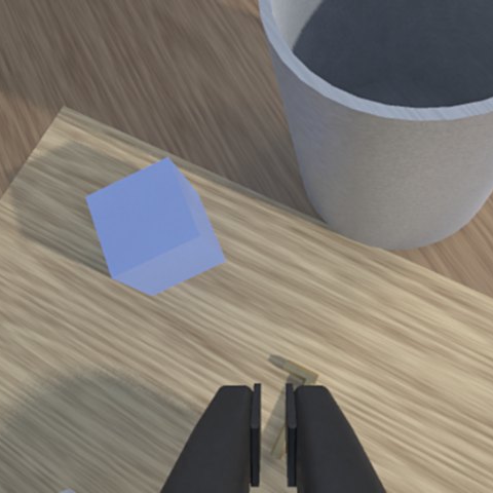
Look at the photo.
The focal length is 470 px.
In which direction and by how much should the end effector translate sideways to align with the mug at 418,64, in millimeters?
right by 62 millimeters

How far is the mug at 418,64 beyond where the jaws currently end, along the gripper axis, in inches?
5.1 inches

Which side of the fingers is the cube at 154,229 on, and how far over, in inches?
left by 1.7 inches

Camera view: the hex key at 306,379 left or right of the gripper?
right

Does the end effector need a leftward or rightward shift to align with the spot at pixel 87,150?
left

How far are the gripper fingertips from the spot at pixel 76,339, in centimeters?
14.7 centimeters

